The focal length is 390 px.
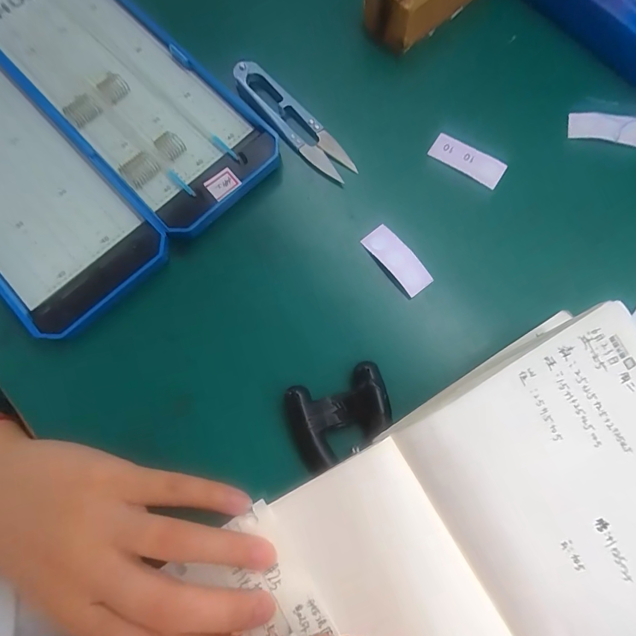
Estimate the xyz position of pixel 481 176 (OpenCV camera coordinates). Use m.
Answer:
(0.100, -0.087, 0.238)

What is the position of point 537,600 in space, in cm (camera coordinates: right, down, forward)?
(9.4, 12.0, 16.6)

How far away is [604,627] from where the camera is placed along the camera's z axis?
0.536ft

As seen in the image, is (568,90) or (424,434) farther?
(568,90)

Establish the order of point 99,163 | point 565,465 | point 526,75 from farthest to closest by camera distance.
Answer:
point 526,75 > point 99,163 > point 565,465

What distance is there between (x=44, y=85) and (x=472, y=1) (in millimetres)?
294

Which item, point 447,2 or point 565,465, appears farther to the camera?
point 447,2

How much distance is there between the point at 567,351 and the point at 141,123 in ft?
0.902

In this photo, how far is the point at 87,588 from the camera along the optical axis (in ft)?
0.514

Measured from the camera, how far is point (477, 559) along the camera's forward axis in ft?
0.559

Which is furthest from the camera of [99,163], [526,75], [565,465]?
[526,75]

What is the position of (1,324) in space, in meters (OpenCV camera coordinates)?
(-0.180, 0.004, 0.222)

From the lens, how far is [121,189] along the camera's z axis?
9.28 inches

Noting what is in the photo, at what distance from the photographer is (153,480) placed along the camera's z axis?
0.611 ft

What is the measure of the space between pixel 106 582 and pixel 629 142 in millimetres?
359

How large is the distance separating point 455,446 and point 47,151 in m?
0.292

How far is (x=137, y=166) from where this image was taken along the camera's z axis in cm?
24.0

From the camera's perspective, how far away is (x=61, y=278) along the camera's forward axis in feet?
0.734

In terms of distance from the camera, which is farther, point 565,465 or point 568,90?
point 568,90

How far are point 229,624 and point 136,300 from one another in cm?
16.6

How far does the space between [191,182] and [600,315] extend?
8.82 inches

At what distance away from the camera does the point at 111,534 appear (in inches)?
6.48

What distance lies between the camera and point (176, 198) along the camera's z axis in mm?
236
